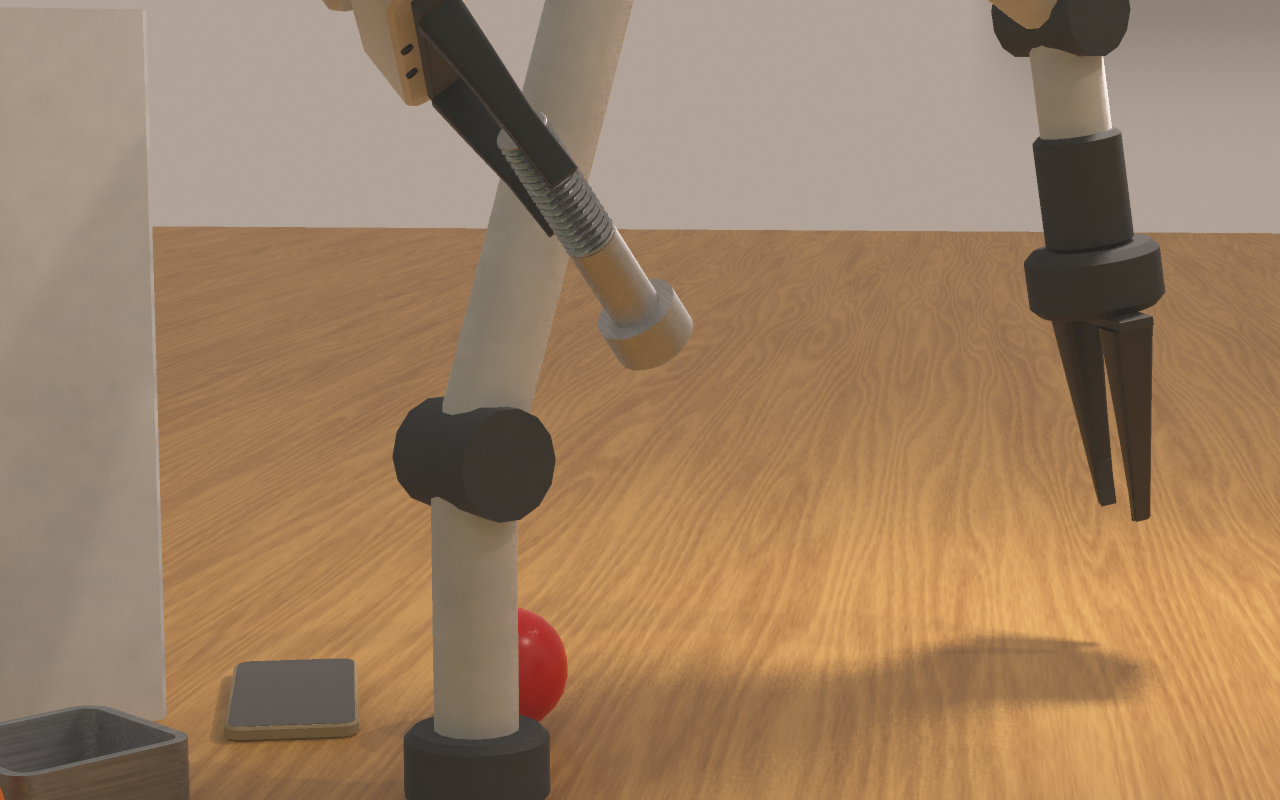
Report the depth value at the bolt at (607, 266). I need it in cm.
84.2 cm
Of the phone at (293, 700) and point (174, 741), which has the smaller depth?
point (174, 741)
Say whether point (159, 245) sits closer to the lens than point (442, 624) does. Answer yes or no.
no
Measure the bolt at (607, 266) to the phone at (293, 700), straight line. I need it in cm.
51.1 cm
